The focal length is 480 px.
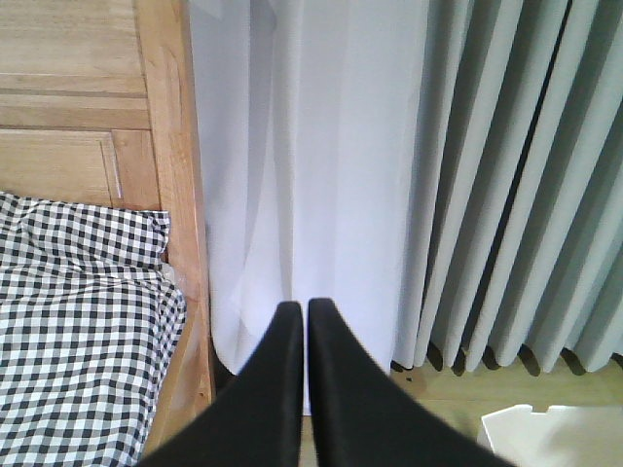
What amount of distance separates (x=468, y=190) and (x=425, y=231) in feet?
0.421

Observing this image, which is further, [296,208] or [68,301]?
[296,208]

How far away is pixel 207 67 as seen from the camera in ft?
2.850

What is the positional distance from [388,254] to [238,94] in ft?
1.426

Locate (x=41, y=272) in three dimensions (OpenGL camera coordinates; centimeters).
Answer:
(-39.6, -9.2, -74.1)

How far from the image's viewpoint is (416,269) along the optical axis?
1.146 metres

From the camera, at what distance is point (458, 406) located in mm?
1257

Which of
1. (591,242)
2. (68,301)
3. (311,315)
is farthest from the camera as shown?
(591,242)

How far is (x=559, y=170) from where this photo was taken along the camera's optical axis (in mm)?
1076

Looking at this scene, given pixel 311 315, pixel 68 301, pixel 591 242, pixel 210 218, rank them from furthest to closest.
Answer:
pixel 591 242 → pixel 210 218 → pixel 68 301 → pixel 311 315

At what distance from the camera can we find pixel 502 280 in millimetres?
1176

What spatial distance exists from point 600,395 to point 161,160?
1282 millimetres

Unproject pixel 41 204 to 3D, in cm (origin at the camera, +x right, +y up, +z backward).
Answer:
(-44.0, 1.4, -82.3)

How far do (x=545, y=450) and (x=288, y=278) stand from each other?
0.510m

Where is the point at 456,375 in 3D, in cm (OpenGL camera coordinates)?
(42.8, -45.0, -134.8)

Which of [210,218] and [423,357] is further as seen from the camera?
[423,357]

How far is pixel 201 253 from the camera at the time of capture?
2.992 feet

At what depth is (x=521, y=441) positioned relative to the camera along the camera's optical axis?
0.705 meters

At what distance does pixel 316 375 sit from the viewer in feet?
0.308

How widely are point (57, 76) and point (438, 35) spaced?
0.664m

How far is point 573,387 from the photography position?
4.337 ft

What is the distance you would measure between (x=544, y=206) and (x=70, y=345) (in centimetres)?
101.3

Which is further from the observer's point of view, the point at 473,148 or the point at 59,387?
the point at 473,148
